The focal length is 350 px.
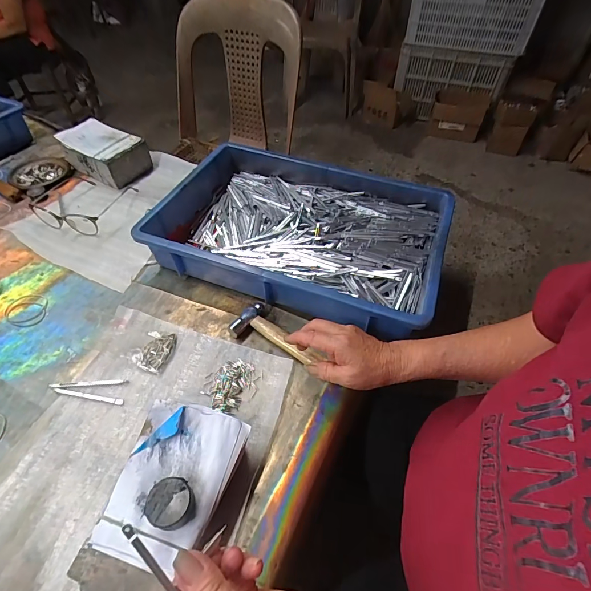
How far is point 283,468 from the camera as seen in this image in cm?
37.6

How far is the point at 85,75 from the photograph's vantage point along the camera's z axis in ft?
5.218

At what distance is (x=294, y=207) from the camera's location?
597 mm

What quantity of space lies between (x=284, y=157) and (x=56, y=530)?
1.930ft

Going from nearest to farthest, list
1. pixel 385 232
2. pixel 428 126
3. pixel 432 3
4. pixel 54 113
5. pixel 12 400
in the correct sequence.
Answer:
pixel 12 400 < pixel 385 232 < pixel 432 3 < pixel 428 126 < pixel 54 113

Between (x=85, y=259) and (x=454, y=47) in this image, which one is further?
(x=454, y=47)

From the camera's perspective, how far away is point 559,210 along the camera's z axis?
129.2 cm

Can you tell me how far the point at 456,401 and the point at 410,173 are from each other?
134.5 centimetres

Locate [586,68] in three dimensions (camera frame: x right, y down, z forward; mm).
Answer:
(1195, -932, 1430)

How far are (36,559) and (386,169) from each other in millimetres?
1616

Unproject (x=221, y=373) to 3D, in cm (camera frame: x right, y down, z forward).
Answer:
(-9.5, 10.0, 44.4)

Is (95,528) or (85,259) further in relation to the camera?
(85,259)

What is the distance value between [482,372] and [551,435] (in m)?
0.156

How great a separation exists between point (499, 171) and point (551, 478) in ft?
5.209

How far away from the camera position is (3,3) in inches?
51.46

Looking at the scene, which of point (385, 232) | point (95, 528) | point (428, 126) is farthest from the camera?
point (428, 126)

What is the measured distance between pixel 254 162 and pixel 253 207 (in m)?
0.096

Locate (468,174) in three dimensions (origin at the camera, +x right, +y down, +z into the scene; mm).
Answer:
(747, -522, 1507)

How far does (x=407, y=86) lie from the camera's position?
1.573 meters

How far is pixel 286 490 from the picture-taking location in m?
0.366

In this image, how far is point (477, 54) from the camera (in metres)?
1.393

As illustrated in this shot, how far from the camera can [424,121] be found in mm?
1635
